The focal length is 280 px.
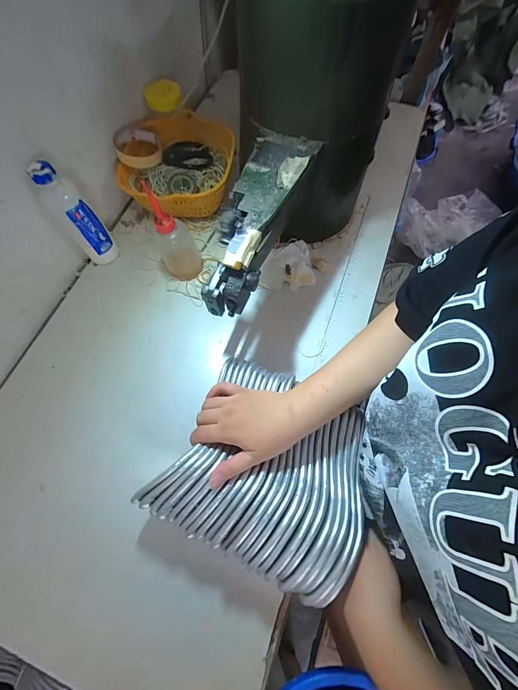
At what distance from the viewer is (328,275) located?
1.738 ft

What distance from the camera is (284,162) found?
14.51 inches

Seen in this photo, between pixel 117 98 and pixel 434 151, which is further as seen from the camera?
pixel 434 151

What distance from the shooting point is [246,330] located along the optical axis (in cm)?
48.9

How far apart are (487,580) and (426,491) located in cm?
6.0

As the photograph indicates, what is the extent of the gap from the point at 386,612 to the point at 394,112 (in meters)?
0.929

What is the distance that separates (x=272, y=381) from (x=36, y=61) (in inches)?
20.73

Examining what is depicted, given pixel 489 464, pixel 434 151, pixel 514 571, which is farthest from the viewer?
pixel 434 151

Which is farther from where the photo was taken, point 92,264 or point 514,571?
point 92,264

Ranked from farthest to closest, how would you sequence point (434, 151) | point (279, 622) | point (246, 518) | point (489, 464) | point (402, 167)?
point (434, 151) → point (402, 167) → point (279, 622) → point (246, 518) → point (489, 464)

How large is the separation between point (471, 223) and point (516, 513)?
63.83 inches

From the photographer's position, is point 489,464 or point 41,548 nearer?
point 489,464

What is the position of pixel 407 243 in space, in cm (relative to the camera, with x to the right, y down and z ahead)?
(73.6, -50.5, 143.1)

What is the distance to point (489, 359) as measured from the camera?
0.636ft

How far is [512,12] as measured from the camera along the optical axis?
4.512ft

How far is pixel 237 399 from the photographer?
1.172 ft

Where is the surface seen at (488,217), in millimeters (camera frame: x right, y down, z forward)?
(1102, -611, 1389)

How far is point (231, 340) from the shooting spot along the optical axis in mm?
483

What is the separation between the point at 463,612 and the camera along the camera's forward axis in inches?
6.97

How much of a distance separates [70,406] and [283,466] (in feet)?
1.121

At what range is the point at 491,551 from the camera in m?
0.165

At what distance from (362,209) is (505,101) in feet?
6.064

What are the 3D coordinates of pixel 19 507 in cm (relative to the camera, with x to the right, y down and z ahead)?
(-33.0, 22.4, 38.0)
